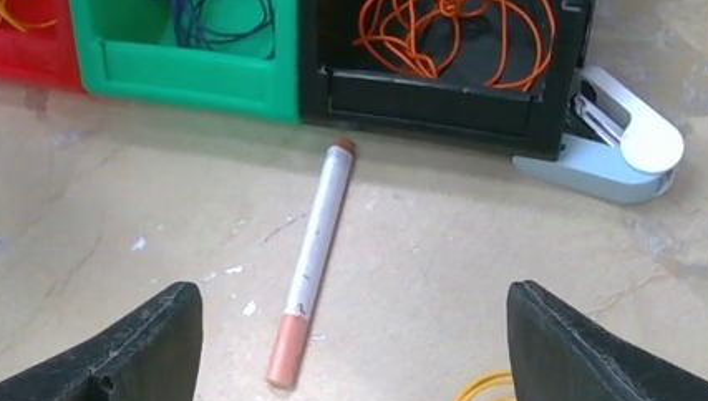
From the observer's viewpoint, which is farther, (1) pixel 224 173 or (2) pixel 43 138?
(2) pixel 43 138

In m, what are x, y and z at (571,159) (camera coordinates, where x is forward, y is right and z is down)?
(0.314, 0.095, -0.018)

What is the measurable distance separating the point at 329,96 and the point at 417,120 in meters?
0.042

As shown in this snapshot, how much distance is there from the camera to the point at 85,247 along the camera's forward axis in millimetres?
372

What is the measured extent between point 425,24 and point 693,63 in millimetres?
134

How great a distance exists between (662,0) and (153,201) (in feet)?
0.923

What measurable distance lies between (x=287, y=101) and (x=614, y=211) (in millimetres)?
158

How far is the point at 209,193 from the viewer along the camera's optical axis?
371mm

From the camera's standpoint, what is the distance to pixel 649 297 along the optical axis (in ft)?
1.001

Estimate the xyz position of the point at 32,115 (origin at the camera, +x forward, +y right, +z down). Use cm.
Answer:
(41.8, -18.6, -4.9)

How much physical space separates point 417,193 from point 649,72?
0.128 meters

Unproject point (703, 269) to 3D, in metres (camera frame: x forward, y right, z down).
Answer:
(0.306, 0.150, 0.030)

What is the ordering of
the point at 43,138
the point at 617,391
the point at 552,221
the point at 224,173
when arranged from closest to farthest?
the point at 617,391
the point at 552,221
the point at 224,173
the point at 43,138

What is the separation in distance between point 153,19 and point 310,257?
173 mm

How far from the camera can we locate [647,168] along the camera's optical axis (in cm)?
30.2

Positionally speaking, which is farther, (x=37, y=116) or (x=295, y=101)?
(x=37, y=116)

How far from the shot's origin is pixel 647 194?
315mm

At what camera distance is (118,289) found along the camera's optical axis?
35.8cm

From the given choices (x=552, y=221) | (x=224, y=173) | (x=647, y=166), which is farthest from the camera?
(x=224, y=173)

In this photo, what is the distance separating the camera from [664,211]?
0.320 m

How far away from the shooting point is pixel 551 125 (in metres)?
0.305

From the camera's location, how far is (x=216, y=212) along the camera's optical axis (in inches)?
14.38

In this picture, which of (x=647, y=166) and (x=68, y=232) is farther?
(x=68, y=232)
